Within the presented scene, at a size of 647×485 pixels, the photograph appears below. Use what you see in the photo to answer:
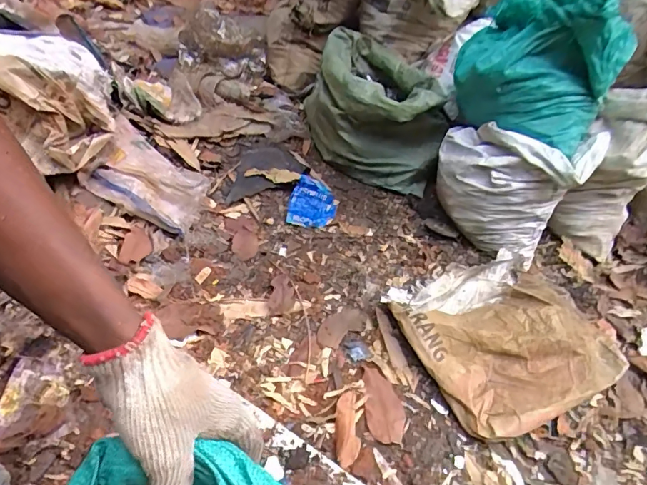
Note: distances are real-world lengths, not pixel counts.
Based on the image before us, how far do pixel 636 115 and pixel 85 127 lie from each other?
1.223 m

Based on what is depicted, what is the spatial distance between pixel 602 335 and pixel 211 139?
1.107 meters

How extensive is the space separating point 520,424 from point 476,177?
1.712 feet

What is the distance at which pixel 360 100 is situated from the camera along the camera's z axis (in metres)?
1.161

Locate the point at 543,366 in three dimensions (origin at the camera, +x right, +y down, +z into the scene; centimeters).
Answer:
(42.0, 23.8, 87.4)

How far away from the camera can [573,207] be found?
115.6 centimetres

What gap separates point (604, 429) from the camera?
846 mm

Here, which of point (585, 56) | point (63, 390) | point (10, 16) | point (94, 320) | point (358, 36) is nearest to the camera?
point (94, 320)

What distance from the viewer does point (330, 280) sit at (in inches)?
41.91

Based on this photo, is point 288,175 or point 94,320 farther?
point 288,175

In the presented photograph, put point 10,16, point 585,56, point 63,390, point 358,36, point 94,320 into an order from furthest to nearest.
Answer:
point 358,36 → point 10,16 → point 585,56 → point 63,390 → point 94,320

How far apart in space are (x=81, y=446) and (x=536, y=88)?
1.074 m

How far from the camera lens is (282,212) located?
1.190 metres

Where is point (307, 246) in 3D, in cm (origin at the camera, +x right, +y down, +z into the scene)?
(-3.9, 1.0, 112.2)

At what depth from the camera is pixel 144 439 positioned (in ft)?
0.978

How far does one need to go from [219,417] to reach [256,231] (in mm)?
818

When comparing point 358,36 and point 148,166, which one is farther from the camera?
point 358,36

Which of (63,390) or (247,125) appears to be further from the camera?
(247,125)

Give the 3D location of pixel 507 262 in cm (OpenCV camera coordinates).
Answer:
(44.1, 4.7, 109.6)

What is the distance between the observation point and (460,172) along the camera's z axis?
41.49 inches

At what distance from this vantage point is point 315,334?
3.106 feet

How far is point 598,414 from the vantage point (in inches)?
33.89

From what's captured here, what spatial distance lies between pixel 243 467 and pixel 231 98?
121.4 centimetres
